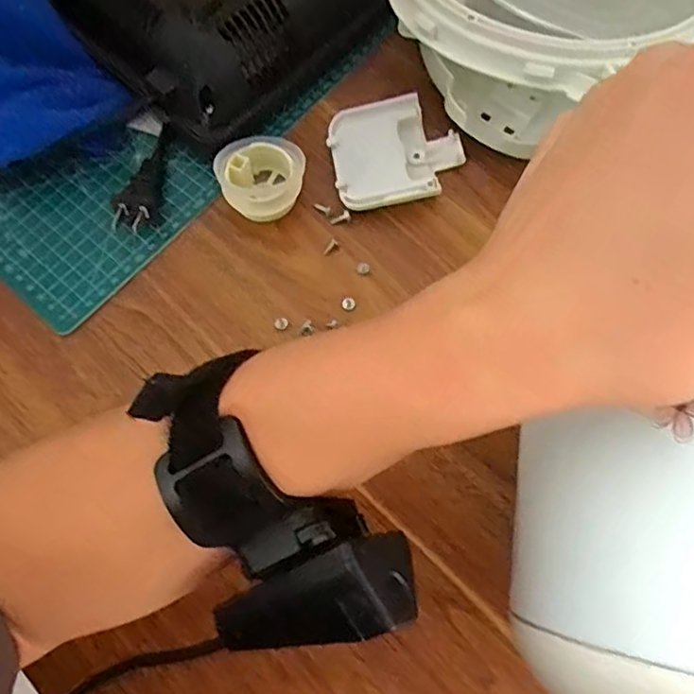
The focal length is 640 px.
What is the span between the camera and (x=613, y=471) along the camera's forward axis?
20.4 centimetres

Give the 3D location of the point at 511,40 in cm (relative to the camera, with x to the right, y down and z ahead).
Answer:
(8.5, -15.9, 33.0)

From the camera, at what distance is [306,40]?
1.354 feet

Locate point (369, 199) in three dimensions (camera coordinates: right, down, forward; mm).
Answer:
(13, -88, 381)

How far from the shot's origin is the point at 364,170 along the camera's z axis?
15.23 inches

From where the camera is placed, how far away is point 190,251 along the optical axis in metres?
0.377

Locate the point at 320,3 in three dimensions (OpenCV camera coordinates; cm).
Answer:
(-1.7, -22.1, 41.0)

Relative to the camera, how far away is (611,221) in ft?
0.477

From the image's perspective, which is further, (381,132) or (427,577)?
(381,132)

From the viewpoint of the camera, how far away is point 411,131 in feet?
1.302

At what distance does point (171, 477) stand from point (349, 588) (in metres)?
0.065

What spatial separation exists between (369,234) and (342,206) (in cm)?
2.4

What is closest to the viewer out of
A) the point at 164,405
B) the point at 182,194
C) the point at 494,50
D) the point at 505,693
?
the point at 164,405

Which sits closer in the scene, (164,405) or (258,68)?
(164,405)

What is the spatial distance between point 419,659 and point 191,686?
0.353 feet

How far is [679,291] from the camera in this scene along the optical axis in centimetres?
14.1

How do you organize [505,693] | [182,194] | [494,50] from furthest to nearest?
[182,194]
[494,50]
[505,693]

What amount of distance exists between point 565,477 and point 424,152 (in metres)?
0.246

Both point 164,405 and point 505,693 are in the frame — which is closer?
point 164,405

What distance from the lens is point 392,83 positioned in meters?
0.430

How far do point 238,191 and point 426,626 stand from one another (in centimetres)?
25.4

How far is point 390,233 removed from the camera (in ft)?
1.247
